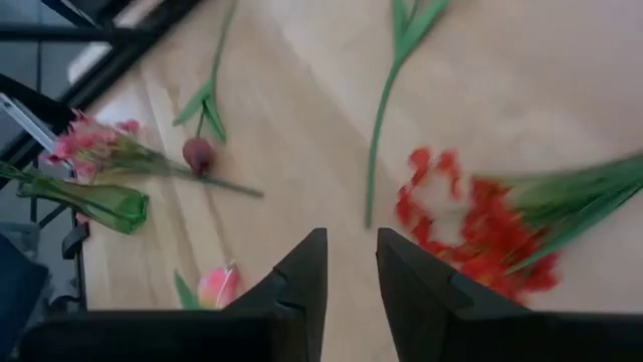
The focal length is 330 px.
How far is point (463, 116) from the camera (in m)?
0.304
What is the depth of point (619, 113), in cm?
25.3
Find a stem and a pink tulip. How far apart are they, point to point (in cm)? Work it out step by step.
Stem: pixel (396, 66), depth ≈ 35.2 cm
Pink tulip: pixel (217, 285), depth ≈ 32.6 cm
Difference across the image ≈ 29.3 cm
Depth difference = 35.2 − 32.6 = 2.6 cm
Distance = √(difference across the image² + depth difference²) = √(29.3² + 2.6²) = 29.4 cm
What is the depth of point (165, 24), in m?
0.570
